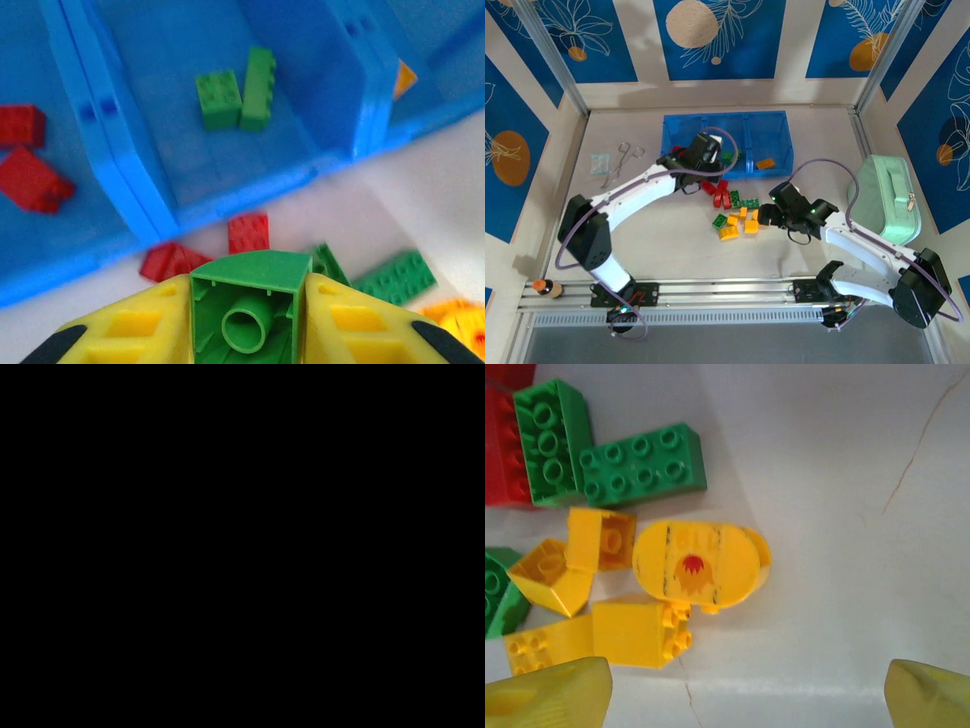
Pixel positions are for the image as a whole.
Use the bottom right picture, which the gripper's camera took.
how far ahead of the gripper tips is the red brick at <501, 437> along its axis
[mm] 115 millimetres
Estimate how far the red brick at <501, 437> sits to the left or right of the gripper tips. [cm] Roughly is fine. 14 centimetres to the left
